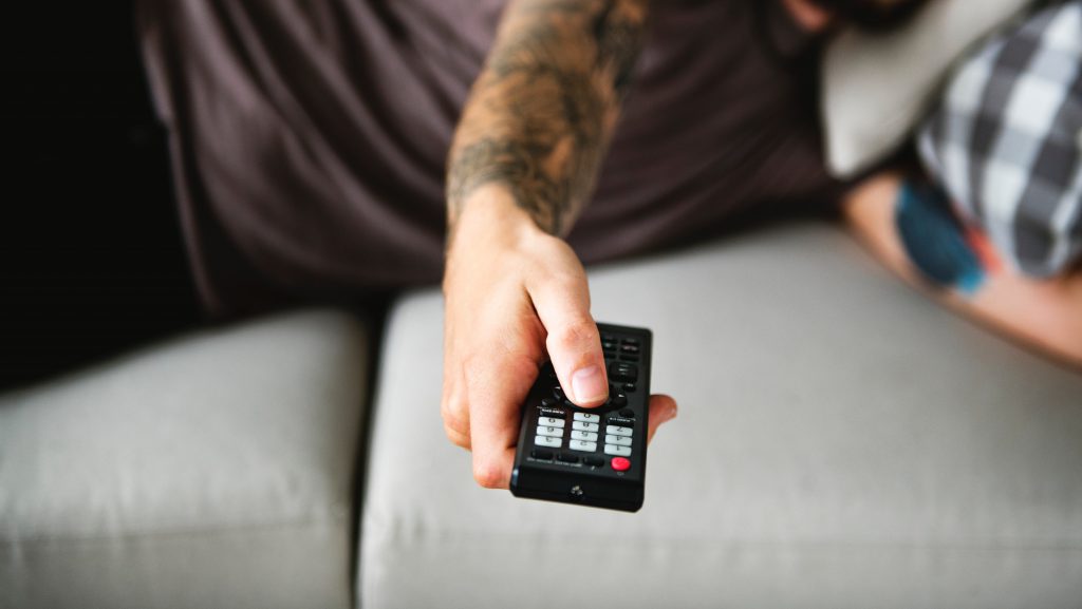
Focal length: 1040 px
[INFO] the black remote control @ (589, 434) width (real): 2.0 in
